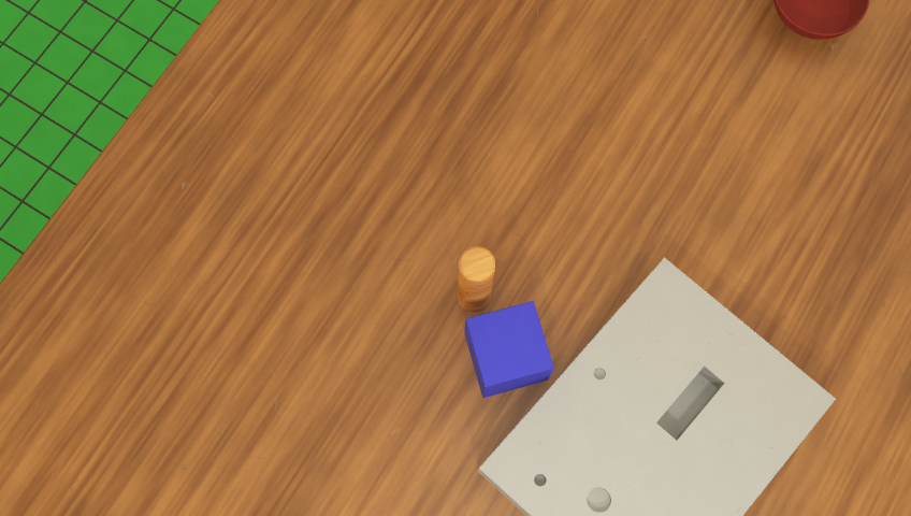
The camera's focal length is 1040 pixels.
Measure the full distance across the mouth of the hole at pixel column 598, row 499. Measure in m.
0.015
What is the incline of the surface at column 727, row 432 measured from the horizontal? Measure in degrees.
0
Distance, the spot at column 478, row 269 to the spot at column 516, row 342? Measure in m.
0.057
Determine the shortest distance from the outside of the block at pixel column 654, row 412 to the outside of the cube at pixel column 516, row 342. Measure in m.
0.005
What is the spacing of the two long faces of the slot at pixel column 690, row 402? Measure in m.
0.016
